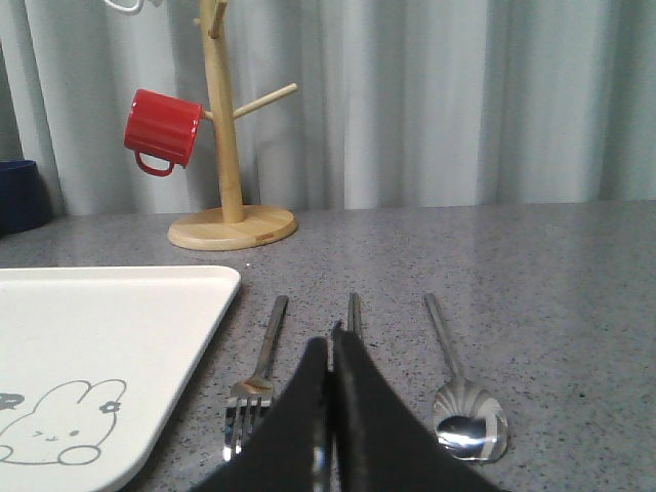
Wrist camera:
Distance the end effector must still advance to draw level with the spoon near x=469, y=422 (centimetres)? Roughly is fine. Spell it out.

eleven centimetres

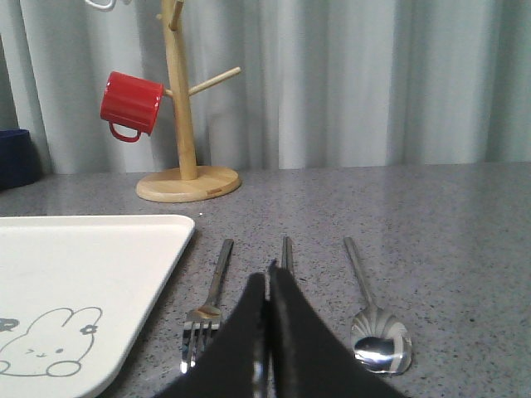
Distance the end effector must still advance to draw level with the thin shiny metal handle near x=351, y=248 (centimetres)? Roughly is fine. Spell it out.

twenty-five centimetres

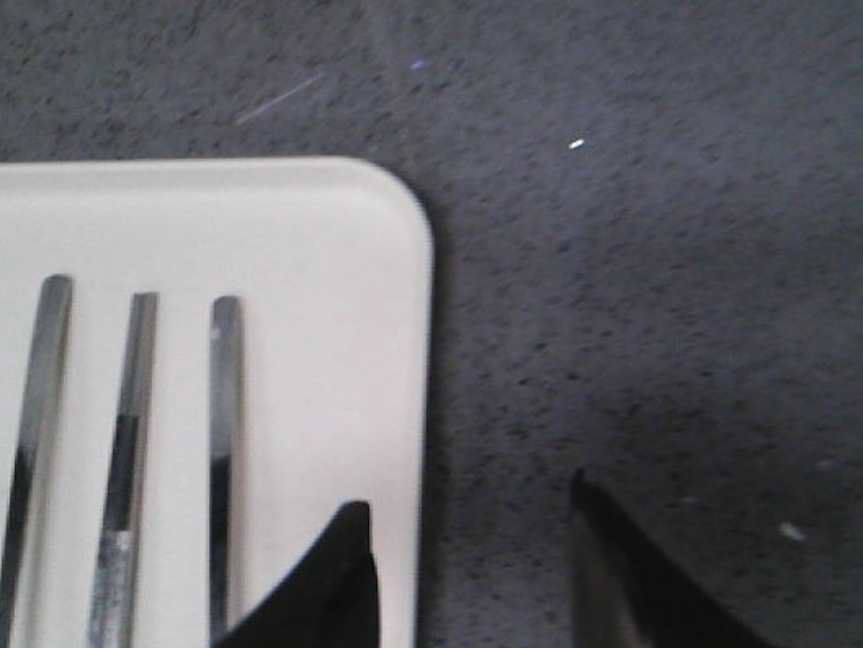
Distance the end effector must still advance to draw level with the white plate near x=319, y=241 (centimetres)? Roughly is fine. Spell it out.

sixteen centimetres

